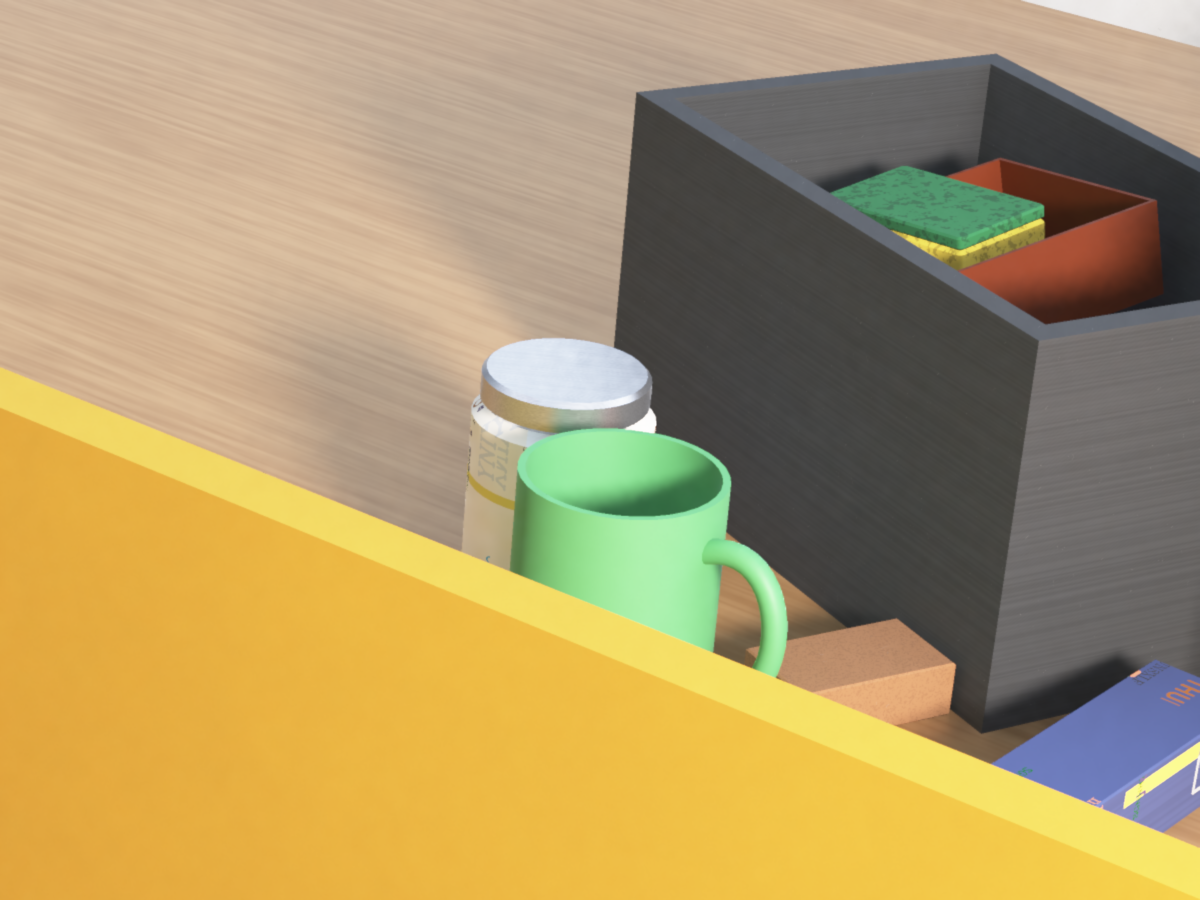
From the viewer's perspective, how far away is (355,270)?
1695mm

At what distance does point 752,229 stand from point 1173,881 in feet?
2.26

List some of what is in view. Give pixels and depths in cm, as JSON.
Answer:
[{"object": "box", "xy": [871, 671], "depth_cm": 128.7}]

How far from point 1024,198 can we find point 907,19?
72.0 cm

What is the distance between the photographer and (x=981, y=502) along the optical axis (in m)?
1.27

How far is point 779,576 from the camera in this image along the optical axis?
1410 mm

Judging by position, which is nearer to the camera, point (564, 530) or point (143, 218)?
point (564, 530)

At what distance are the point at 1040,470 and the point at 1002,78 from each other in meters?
0.33

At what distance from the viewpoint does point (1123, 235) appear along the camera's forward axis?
1.41 meters

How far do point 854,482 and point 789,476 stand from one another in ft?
0.16

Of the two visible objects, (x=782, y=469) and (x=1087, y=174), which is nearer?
(x=782, y=469)

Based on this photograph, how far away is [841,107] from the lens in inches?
59.24

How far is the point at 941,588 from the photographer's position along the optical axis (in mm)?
1307

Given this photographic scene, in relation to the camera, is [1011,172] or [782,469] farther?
[1011,172]

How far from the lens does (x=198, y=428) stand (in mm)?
1501

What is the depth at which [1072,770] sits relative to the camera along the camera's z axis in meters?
1.20

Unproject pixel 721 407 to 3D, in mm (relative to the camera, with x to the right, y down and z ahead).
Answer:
(53, -19, 1434)

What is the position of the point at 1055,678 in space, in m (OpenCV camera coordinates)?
(0.183, 0.092, 1.306)
